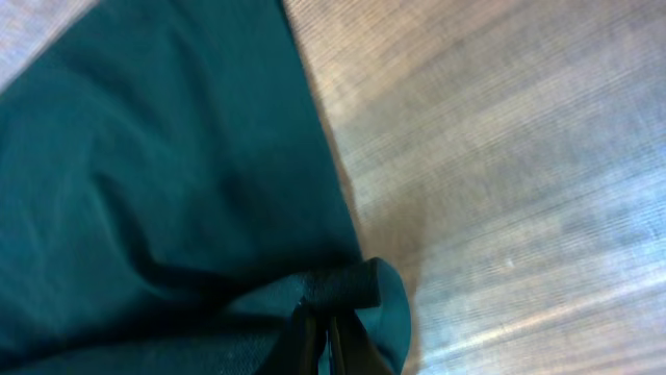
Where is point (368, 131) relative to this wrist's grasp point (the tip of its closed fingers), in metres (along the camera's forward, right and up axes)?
(0.062, 0.018, 0.060)

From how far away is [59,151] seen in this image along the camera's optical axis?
214 mm

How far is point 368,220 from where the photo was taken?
165mm

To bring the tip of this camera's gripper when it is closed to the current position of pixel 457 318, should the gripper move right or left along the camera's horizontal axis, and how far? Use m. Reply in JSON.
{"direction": "right", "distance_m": 0.061}

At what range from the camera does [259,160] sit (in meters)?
0.178

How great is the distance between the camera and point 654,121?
12.4cm

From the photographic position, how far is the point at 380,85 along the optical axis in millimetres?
152

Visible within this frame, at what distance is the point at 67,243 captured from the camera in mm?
228

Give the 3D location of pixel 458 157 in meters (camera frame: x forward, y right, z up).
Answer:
(0.147, 0.056, 0.012)

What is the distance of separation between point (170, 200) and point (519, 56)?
0.190 meters

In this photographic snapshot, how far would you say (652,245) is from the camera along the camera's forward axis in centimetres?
13.1

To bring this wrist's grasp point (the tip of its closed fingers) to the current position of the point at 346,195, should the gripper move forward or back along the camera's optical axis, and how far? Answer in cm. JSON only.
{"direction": "forward", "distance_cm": 7.1}

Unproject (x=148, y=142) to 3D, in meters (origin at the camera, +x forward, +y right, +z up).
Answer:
(0.193, -0.104, 0.025)

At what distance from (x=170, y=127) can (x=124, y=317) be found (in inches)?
5.25

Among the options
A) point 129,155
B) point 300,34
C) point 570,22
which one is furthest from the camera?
point 129,155

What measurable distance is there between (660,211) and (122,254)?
0.273m

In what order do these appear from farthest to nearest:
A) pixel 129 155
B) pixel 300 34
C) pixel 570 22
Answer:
pixel 129 155 → pixel 300 34 → pixel 570 22

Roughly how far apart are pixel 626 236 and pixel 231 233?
0.183 meters

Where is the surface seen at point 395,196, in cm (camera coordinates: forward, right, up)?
(15.9, 3.1, -0.5)

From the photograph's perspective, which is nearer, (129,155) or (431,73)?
(431,73)

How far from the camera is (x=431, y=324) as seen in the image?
165 millimetres

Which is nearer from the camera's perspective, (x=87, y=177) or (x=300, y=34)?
(x=300, y=34)

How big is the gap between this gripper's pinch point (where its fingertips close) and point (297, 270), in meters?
0.088

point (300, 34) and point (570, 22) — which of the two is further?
point (300, 34)

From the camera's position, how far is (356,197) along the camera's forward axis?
0.540 ft

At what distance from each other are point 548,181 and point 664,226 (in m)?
0.043

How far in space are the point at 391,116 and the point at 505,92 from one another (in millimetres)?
47
